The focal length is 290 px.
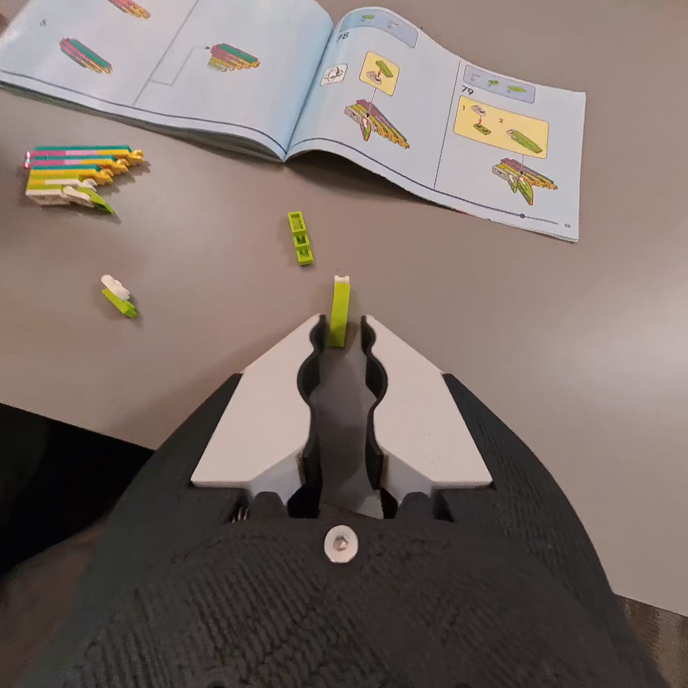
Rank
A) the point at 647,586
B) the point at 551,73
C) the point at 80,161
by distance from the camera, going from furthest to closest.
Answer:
the point at 551,73 → the point at 80,161 → the point at 647,586

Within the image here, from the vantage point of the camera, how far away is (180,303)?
0.15m

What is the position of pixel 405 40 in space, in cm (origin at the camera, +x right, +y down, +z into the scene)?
(4.1, -20.4, 19.4)

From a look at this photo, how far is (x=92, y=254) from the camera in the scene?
15.6 cm

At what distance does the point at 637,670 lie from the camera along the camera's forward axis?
40mm

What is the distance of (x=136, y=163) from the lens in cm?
17.1

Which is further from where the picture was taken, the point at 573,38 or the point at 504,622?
the point at 573,38

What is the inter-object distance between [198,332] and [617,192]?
279 mm

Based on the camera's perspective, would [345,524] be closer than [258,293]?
Yes

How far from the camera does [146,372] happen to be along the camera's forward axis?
0.14m

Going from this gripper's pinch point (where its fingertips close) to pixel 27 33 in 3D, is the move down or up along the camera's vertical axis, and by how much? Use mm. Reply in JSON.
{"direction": "up", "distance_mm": 185}

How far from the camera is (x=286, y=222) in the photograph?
17.0 centimetres

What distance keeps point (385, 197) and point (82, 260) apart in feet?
0.57

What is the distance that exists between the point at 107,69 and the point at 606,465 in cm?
37.2

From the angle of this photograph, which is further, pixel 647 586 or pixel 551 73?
pixel 551 73

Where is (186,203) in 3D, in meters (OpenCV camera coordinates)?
(-0.091, -0.081, 0.168)

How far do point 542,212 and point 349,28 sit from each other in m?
0.18

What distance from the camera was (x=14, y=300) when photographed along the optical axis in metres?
0.15

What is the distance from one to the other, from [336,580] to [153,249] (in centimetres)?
17.8

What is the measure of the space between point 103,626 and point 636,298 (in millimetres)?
259

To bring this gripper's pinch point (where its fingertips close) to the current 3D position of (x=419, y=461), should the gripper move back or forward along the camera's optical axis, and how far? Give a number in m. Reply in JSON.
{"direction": "back", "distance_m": 0.085}

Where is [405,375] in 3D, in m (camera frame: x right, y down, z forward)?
(0.020, 0.010, 0.095)

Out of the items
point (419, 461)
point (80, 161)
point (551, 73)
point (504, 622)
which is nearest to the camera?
point (504, 622)

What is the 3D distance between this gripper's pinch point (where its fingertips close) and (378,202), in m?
0.08

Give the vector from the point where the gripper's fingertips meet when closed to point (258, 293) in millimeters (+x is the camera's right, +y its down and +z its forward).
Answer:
(-46, -14, 5)

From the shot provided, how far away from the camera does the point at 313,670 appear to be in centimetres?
3.8

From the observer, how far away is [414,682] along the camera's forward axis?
3.7cm
